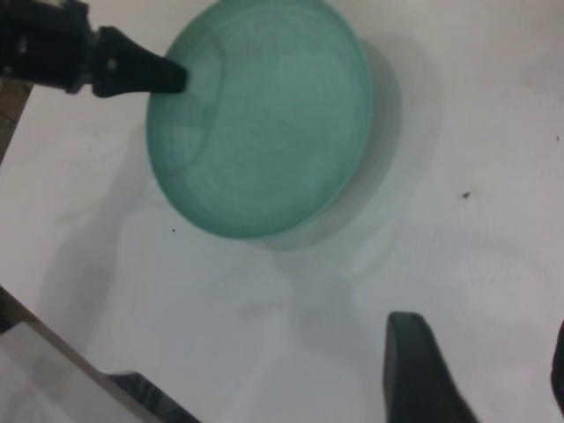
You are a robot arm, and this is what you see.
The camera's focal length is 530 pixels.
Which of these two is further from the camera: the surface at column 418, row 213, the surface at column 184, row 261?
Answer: the surface at column 184, row 261
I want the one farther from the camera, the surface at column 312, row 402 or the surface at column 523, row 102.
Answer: the surface at column 312, row 402
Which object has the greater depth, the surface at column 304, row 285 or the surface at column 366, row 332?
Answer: the surface at column 304, row 285
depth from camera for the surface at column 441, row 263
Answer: 0.315 metres
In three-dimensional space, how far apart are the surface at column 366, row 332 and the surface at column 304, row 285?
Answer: 0.070 metres
